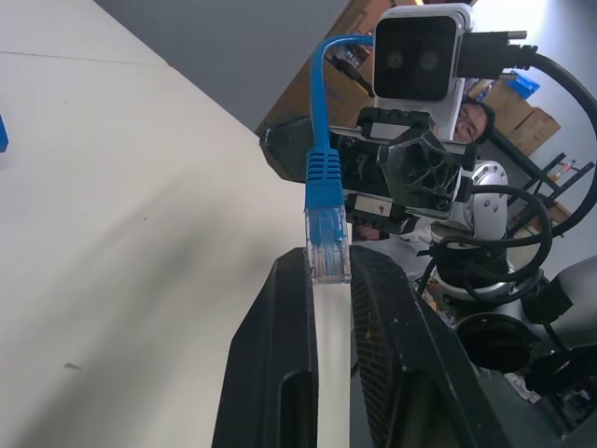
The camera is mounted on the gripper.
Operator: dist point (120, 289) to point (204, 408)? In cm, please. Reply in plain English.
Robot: roughly 8.1 cm
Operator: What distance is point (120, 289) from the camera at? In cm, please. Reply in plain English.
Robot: Point (120, 289) sits about 20.8 cm away.
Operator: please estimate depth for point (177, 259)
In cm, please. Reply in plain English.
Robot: 25.7 cm from the camera.
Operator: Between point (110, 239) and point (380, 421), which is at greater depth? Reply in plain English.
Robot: Point (110, 239) is further away.
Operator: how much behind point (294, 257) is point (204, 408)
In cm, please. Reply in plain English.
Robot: Roughly 9.7 cm.
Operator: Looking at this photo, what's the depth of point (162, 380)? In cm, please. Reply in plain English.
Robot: The camera is 18.4 cm from point (162, 380).
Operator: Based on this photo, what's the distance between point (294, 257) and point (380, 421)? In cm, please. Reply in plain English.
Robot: roughly 4.0 cm
